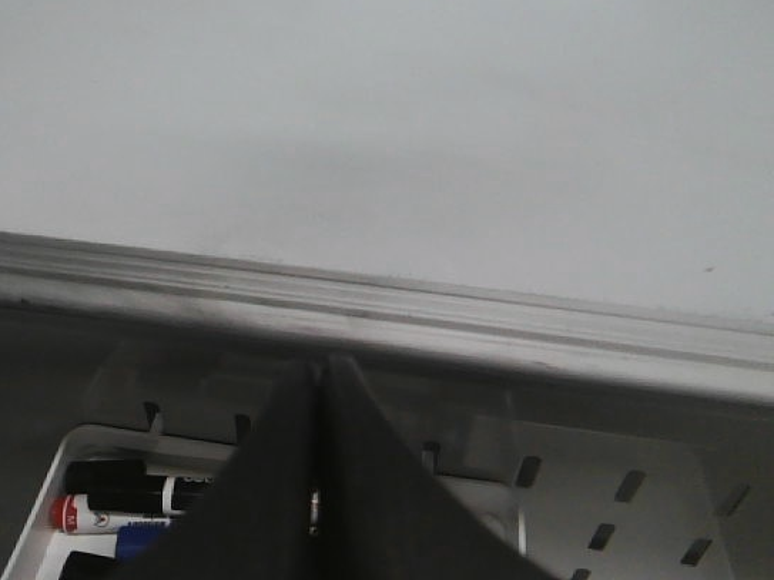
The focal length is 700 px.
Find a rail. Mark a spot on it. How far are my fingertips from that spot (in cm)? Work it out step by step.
Where the fingertips would meet: at (327, 412), depth ≈ 11.7 cm
Rail: at (432, 302), depth ≈ 19.9 cm
Ahead = object depth − fingertip depth = 19.9 − 11.7 = 8.2 cm
Right of the fingertips ≈ 3.0 cm
Down from the fingertips ≈ -0.9 cm
Total distance = √(ahead² + right² + down²) = √(8.2² + 3.0² + (-0.9)²) = 8.8 cm
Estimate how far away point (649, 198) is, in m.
0.195
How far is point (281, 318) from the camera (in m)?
0.205
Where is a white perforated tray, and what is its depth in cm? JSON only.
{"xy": [60, 466], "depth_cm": 31.5}
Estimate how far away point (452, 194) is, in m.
0.202
